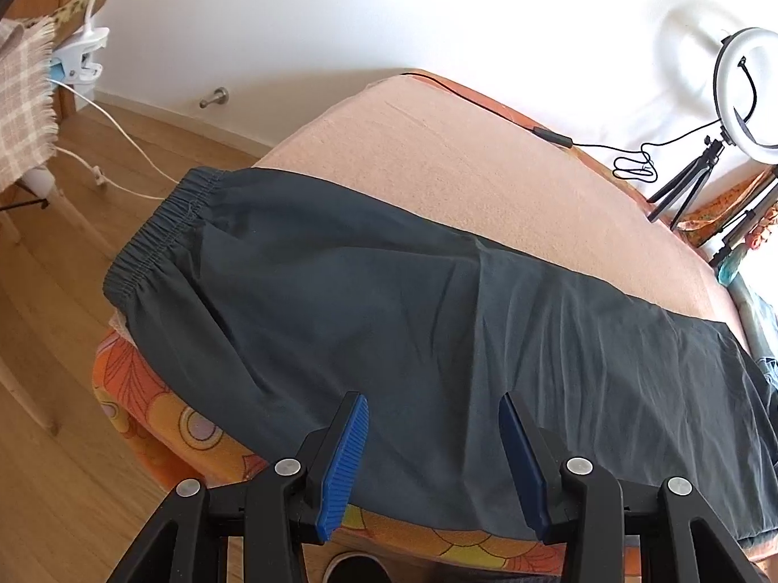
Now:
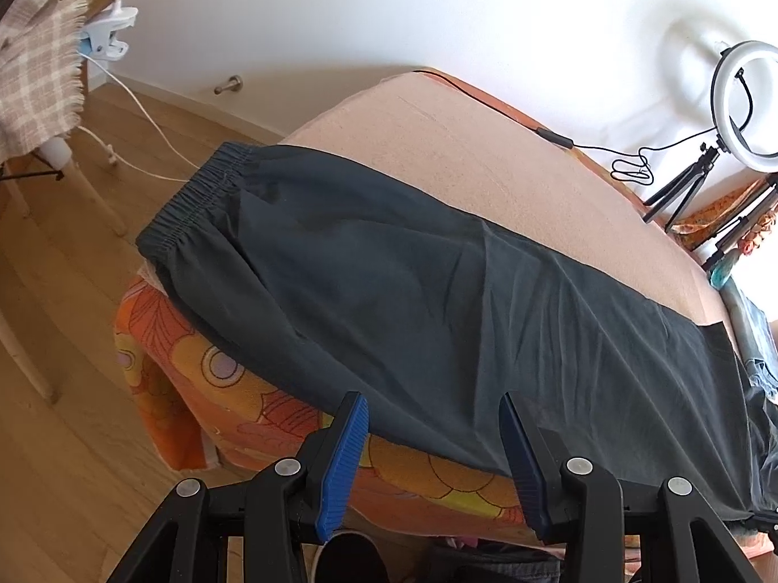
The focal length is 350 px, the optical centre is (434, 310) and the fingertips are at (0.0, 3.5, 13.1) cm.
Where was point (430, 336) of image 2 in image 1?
[415, 376]
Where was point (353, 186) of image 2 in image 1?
[331, 211]
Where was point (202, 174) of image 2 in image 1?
[165, 207]
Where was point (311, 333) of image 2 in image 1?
[283, 385]
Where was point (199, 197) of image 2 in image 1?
[162, 234]
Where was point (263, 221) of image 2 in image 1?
[228, 260]
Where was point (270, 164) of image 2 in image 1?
[239, 191]
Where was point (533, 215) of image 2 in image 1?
[533, 226]
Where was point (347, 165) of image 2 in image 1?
[325, 187]
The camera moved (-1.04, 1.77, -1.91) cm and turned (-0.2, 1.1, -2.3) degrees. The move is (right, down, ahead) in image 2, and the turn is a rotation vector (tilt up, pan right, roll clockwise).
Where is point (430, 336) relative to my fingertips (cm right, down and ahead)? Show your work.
In image 1: (415, 376)
Lens distortion: small
With the camera's turn undone = (415, 376) rotated by (0.2, -1.1, 2.3) degrees = (406, 374)
Disparity in y = 374 - 336 = 38 px
Pixels from centre = 374 - 310 = 64 px
Depth = (focal length × move down - pixels from centre × move ahead) / disparity = (350 × 1.77 - 64 × (-1.91)) / 38 = (619.5 - (-122.24)) / 38 = 741.74 / 38 = 19.5 cm
Right of the camera = (x - centre x) × depth / focal length = (430 - 434) × 19.5 / 350 = -0.2 cm
Down from the camera = (y - centre y) × depth / focal length = (336 - 310) × 19.5 / 350 = 1.4 cm
From the fingertips = (right, down, depth) - fingertips = (-0.2, 1.4, 19.5) - (0.0, 3.5, 13.1) = (-0.2, -2.1, 6.4) cm
Between the fingers? no
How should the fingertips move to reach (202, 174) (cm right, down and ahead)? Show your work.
In image 1: (165, 207)
Lens distortion: too large to triangulate
Depth ≈ 16.3 cm
Right of the camera ≈ -13.9 cm
Down from the camera ≈ -8.1 cm
From the fingertips = (right, down, depth) - fingertips = (-13.9, -8.1, 16.3) - (0.0, 3.5, 13.1) = (-13.9, -11.6, 3.2) cm
Between the fingers? no
